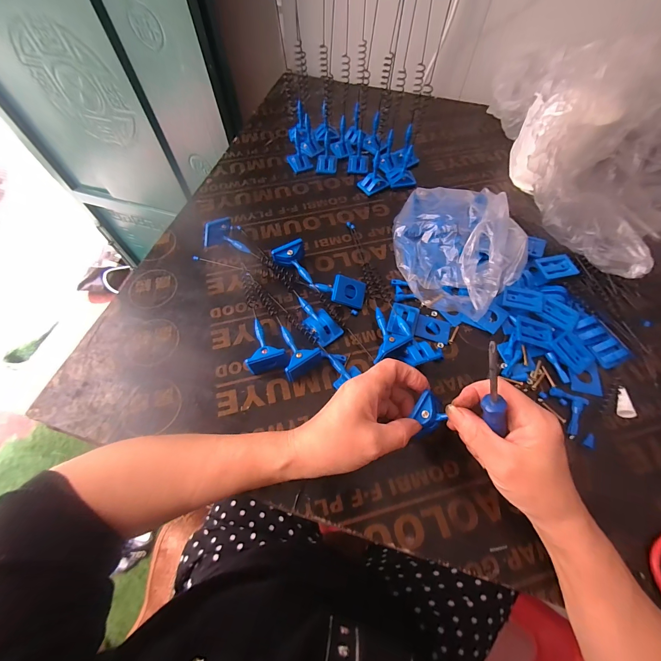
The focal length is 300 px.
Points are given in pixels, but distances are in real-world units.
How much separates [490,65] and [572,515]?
2.607 feet

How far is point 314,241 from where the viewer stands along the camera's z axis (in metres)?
0.449

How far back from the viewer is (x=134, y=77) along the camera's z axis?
2.153 feet

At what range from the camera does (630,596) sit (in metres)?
0.214

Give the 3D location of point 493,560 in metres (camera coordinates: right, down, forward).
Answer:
(0.147, 0.207, 0.274)

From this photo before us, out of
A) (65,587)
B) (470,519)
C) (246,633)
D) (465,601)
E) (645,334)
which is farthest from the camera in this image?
(465,601)

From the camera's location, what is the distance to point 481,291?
1.195 feet

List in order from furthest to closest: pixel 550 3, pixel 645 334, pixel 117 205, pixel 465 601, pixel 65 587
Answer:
1. pixel 117 205
2. pixel 550 3
3. pixel 465 601
4. pixel 645 334
5. pixel 65 587

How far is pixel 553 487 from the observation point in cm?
22.6

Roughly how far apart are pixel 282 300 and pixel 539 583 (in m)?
0.386

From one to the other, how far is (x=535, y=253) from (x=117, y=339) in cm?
55.7

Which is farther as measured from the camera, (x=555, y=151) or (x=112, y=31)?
(x=112, y=31)

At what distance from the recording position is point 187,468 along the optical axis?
0.826 ft

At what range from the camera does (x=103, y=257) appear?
1462 mm

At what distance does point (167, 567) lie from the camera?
559mm

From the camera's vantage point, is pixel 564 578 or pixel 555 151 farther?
pixel 555 151

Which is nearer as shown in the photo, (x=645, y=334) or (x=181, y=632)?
(x=181, y=632)

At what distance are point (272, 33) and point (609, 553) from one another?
0.966 metres

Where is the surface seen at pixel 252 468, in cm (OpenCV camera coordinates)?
(-6.4, 11.3, 25.0)

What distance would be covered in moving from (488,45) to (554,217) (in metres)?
0.446

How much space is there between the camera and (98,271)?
1370mm

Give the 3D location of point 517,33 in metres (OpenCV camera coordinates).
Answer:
(0.359, -0.568, 0.581)

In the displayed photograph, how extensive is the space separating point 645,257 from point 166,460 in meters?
0.550
